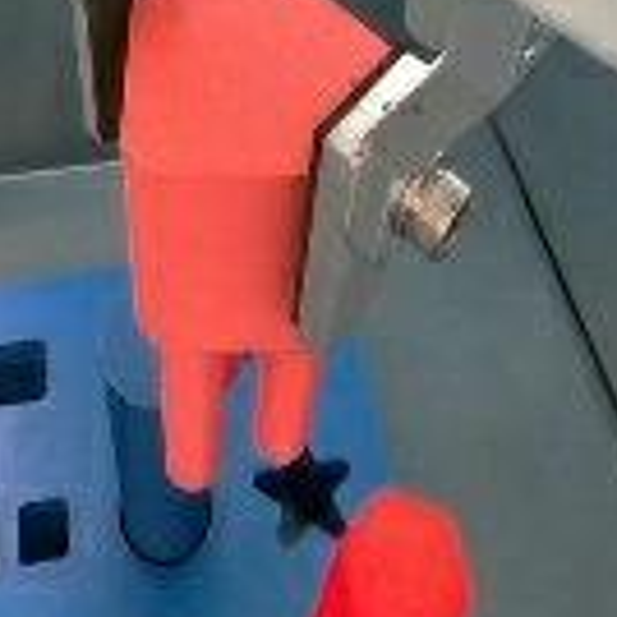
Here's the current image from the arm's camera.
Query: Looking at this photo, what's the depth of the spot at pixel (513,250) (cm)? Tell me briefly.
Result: It's about 49.3 centimetres away.
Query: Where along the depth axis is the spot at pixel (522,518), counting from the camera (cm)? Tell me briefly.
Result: Roughly 40.6 centimetres from the viewpoint.
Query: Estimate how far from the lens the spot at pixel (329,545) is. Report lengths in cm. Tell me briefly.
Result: Maybe 32.9 centimetres.
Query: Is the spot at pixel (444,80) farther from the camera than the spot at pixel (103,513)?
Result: No.
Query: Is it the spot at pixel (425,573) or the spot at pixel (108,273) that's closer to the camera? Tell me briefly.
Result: That would be the spot at pixel (425,573).
